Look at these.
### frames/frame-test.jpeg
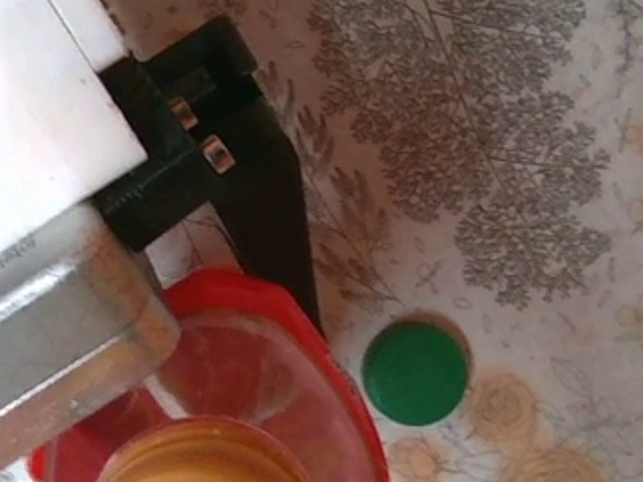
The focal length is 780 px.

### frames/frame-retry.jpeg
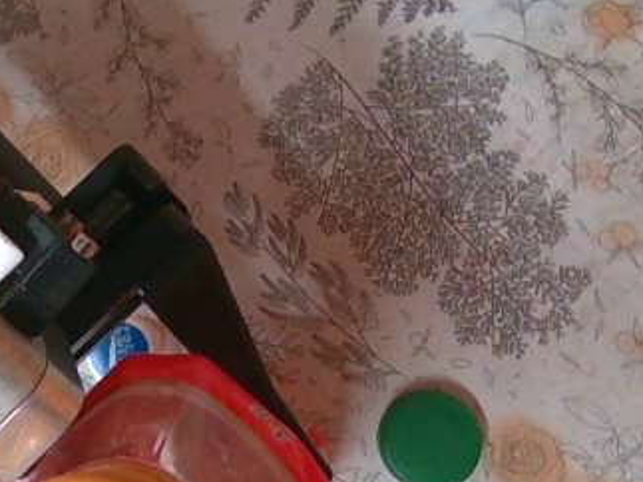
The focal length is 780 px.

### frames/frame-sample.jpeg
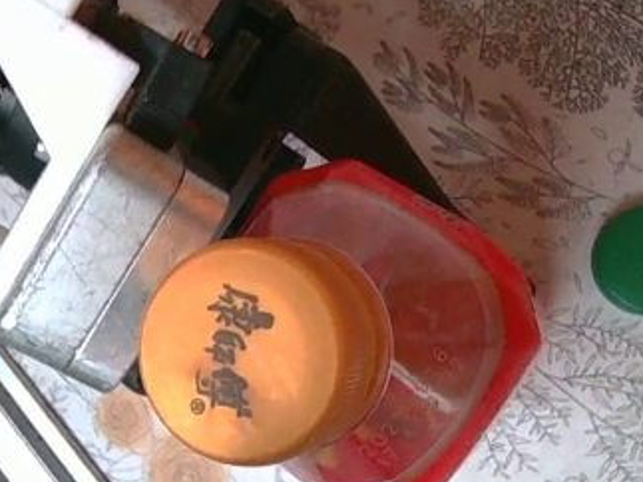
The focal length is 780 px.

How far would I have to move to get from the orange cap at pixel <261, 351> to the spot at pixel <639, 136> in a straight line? 0.242 meters
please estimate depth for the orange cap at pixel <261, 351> 0.092 meters
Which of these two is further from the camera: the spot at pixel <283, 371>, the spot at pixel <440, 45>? The spot at pixel <440, 45>
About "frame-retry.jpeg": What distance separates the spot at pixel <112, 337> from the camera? 0.191 meters
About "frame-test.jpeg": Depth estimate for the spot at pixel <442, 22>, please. 0.314 meters
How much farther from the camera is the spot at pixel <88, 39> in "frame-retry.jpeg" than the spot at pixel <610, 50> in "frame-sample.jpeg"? 0.048 meters
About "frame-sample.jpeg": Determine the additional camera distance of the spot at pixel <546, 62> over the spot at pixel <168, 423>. 0.211 meters
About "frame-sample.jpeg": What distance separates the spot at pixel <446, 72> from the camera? 0.317 meters
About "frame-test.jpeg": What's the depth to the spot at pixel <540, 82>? 0.317 meters
